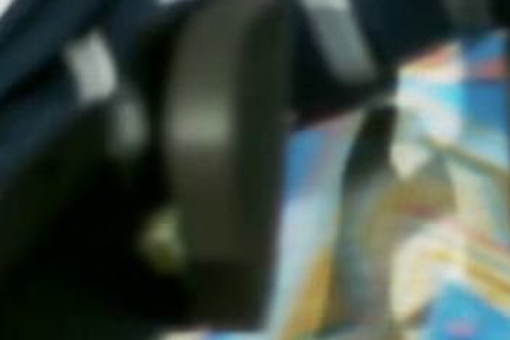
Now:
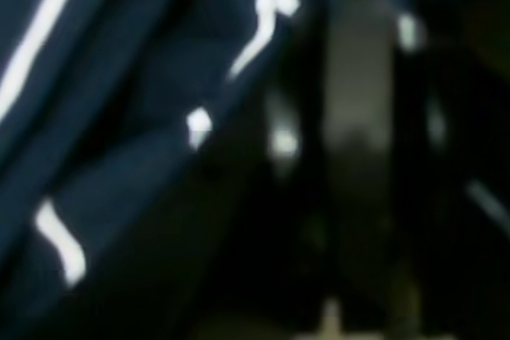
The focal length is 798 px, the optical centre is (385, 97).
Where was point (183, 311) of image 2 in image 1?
on the gripper
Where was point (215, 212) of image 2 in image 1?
on the gripper
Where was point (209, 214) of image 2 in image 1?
on the gripper
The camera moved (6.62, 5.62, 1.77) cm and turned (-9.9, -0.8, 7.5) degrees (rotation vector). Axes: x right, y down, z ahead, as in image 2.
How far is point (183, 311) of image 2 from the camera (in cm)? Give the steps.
Match in image 1: it moves with the camera, so can't triangulate
Depth by eye: about 6.6 cm
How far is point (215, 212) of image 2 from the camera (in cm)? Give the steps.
Match in image 1: it moves with the camera, so can't triangulate
Depth by eye: about 7.8 cm
